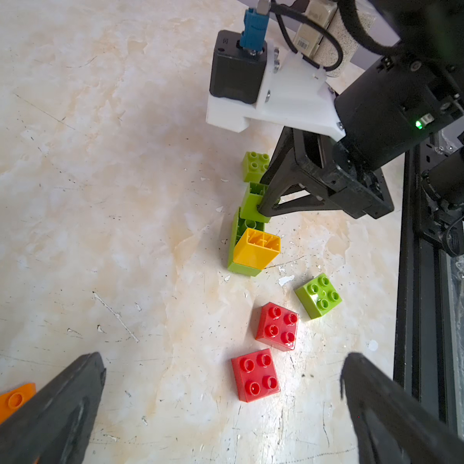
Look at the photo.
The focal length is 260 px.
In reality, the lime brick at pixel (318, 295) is four centimetres wide.
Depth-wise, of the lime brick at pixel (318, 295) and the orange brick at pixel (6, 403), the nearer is the orange brick.
